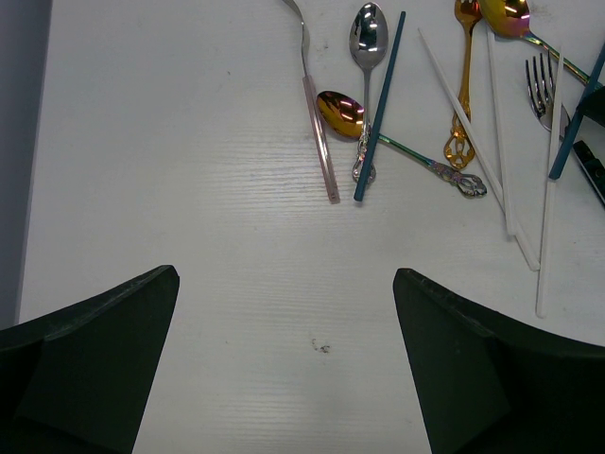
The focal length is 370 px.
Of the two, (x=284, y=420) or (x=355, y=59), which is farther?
(x=355, y=59)

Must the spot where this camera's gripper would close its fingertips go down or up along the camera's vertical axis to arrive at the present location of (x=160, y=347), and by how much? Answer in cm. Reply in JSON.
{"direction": "down", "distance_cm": 2.4}

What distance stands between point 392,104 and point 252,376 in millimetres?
266

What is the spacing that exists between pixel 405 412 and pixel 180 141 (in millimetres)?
307

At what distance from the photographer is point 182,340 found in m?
0.319

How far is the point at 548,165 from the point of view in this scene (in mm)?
307

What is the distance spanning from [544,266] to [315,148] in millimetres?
214

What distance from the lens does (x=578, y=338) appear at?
288 millimetres

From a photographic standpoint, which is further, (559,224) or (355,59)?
(355,59)

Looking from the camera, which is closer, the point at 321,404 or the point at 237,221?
the point at 321,404

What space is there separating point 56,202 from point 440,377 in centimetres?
37.5

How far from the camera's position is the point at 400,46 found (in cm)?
33.5

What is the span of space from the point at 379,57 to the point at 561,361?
325mm

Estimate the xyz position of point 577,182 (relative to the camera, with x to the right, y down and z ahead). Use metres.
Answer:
(0.232, -0.043, 0.303)

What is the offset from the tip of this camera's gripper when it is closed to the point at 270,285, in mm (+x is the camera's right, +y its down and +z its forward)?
(-18, 28, 169)

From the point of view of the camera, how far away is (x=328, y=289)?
313 mm

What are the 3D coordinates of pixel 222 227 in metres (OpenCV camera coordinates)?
(-0.068, -0.005, 0.329)

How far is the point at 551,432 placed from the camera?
0.201ft

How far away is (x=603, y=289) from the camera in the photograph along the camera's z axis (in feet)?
0.952

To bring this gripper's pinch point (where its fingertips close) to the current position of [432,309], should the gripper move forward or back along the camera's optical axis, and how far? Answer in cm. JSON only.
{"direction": "back", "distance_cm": 4.1}

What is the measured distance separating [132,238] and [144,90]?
5.73 inches

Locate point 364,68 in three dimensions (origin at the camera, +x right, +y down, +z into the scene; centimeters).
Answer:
(6.0, -15.0, 33.4)

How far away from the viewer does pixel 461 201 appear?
311mm

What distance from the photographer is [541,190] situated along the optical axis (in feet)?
1.002

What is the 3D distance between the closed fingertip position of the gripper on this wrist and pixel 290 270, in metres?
0.169
